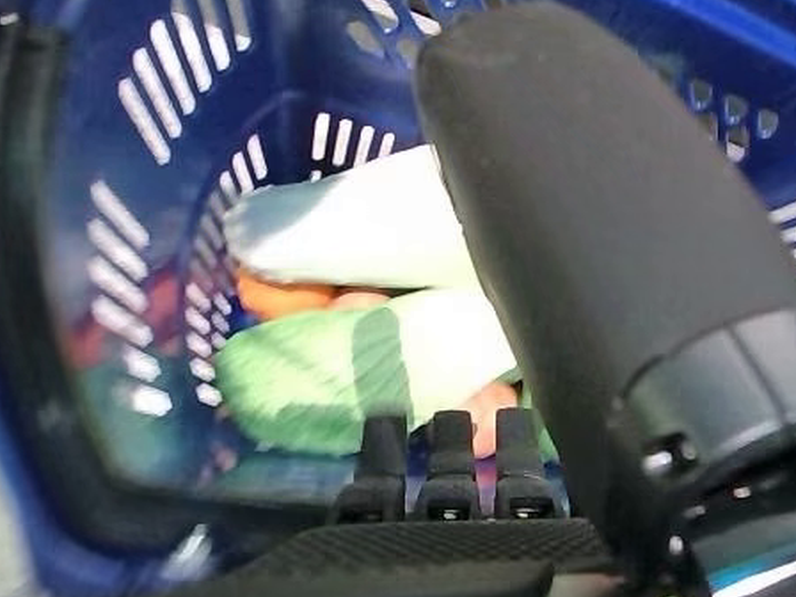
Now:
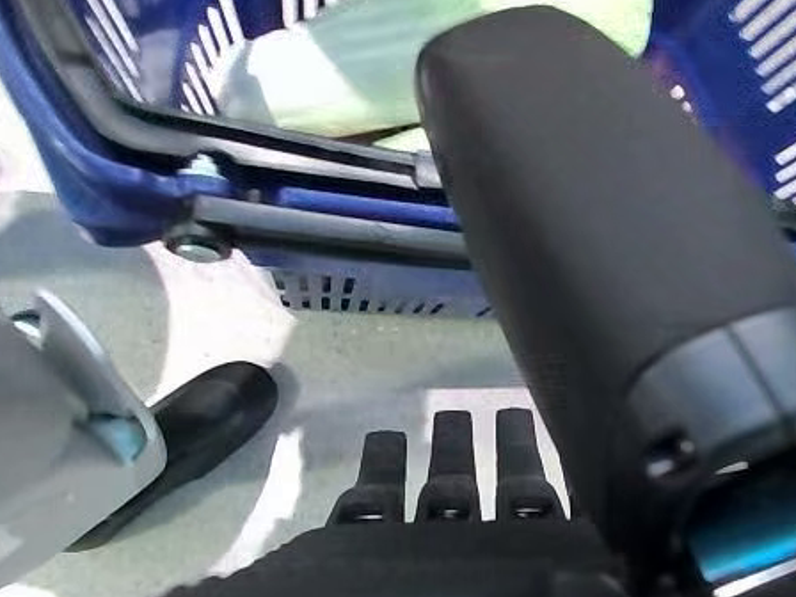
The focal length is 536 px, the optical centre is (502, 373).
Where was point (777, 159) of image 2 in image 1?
hidden
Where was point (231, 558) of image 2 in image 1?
out of view
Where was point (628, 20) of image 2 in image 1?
hidden
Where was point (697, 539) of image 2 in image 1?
on the gripper
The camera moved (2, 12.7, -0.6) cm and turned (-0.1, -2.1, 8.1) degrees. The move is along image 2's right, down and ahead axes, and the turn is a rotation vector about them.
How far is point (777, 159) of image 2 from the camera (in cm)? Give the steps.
Match in image 1: hidden, so can't triangulate
Depth by eye ≈ 39.2 cm
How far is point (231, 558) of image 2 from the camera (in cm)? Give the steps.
Match in image 1: out of view, so can't triangulate
Depth by eye ≈ 46.4 cm
